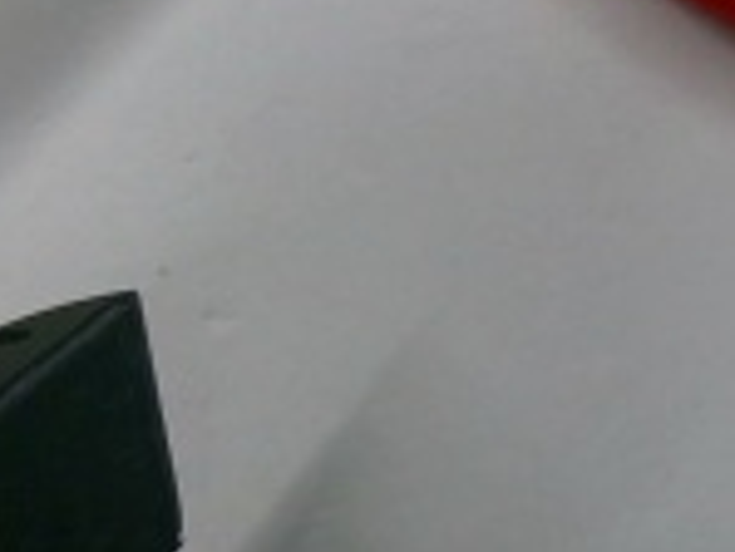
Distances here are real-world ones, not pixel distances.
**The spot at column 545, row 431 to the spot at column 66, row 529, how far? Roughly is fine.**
2 inches

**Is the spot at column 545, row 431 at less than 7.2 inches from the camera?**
yep

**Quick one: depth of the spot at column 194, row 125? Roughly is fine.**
5 inches

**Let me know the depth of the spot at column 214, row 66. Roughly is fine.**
6 inches

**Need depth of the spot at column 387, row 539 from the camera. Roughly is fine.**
4 inches

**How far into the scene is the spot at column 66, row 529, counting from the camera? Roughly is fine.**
3 inches

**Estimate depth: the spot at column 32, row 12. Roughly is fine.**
6 inches

